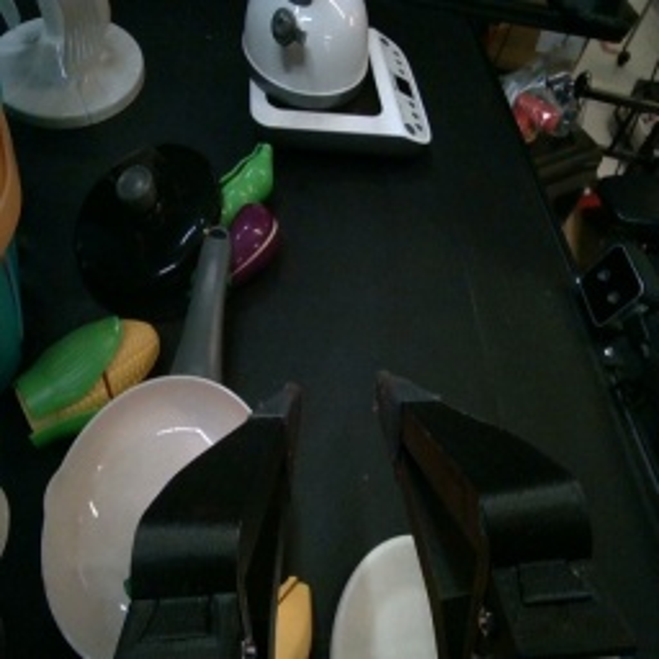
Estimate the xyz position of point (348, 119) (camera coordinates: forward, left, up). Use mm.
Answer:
(345, -15, 137)

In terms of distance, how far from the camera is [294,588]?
20.1cm

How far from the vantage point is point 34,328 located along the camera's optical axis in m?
0.264

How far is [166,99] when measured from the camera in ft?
1.234

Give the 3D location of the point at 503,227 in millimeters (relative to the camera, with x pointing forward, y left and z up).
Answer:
(361, -155, 71)

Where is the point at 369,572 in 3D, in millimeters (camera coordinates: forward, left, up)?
(206, -20, -92)

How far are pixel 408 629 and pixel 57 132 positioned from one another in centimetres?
39.2

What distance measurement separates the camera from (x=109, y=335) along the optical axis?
236 millimetres

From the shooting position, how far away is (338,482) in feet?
0.803

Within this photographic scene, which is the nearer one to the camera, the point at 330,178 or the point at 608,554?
the point at 608,554

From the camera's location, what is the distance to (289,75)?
12.88 inches

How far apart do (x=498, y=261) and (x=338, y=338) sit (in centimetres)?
15.5

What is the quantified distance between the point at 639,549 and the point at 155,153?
0.375m

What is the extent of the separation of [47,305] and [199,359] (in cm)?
12.7

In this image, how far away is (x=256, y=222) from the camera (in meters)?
0.285

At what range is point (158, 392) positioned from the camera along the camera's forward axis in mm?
228

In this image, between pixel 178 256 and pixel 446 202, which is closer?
pixel 178 256

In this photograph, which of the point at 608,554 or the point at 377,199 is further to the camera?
the point at 377,199

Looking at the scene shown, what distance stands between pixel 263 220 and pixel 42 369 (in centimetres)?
15.2

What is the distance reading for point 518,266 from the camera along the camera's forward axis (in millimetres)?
342
